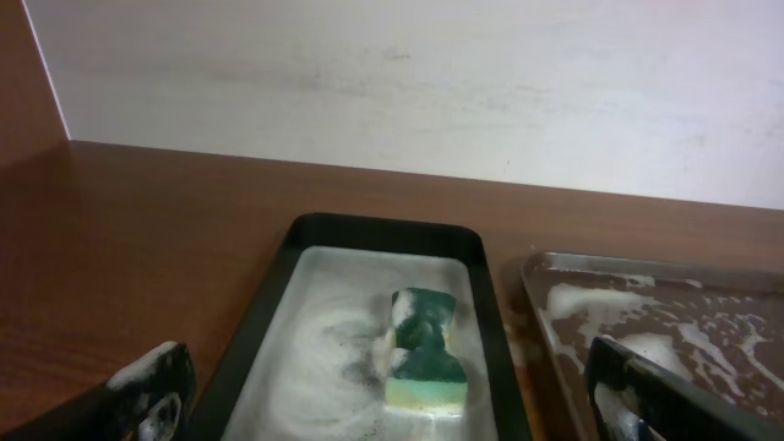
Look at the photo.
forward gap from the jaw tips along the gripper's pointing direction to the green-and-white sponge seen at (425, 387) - 0.11 m
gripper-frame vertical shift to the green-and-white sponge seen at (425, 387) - 0.14 m down
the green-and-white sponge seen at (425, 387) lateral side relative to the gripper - right
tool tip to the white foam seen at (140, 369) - 0.05 m
